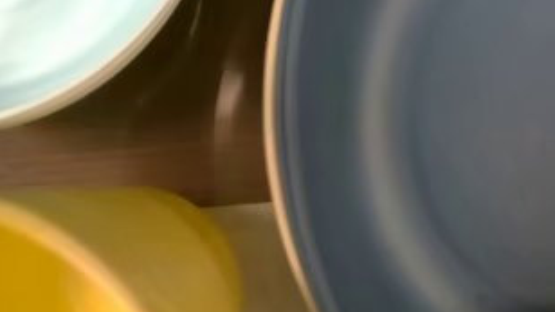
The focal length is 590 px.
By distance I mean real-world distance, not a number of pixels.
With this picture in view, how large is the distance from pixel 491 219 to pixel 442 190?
0.017m

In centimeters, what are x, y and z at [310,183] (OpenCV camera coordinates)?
(0.7, 0.6, 12.5)

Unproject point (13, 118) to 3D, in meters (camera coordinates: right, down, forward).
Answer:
(-0.051, -0.007, 0.108)

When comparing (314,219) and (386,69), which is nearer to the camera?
(314,219)

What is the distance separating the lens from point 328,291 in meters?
0.119

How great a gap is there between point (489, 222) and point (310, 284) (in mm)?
71

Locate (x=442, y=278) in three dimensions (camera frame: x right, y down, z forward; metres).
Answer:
(0.043, 0.033, 0.159)

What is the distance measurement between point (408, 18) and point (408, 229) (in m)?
0.053

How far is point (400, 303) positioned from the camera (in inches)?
5.87

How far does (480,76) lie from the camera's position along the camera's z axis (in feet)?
0.546

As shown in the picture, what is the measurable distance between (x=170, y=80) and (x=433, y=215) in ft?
0.279

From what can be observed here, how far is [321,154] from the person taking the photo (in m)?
0.133

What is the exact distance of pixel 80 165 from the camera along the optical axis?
0.569 feet

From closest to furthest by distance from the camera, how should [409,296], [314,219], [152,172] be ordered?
[314,219] → [409,296] → [152,172]

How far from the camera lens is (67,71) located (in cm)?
14.0

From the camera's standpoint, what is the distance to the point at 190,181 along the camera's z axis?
0.587ft

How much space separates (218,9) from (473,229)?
0.317 feet

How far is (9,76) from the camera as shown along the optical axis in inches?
5.65

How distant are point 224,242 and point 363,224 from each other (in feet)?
0.158

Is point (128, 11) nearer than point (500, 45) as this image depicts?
Yes

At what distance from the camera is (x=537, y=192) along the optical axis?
170mm

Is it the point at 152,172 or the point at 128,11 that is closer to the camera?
the point at 128,11

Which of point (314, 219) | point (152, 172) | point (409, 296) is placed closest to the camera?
point (314, 219)
